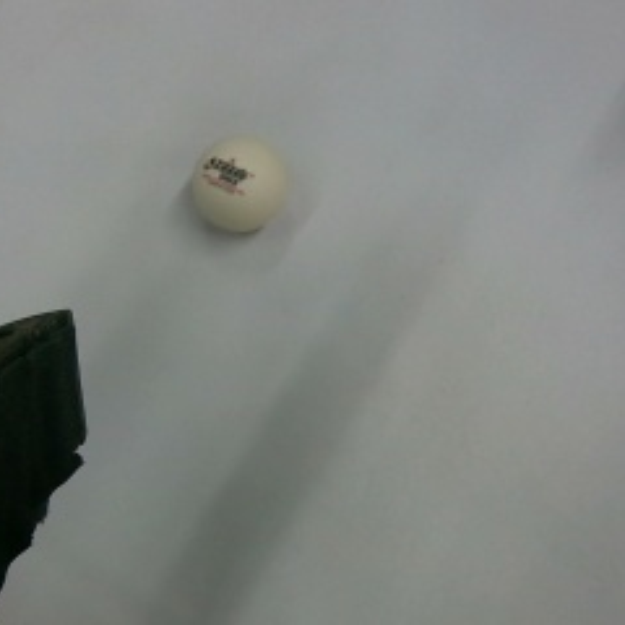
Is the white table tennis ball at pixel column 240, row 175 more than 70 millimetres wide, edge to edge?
no
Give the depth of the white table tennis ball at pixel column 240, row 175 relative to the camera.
223 millimetres
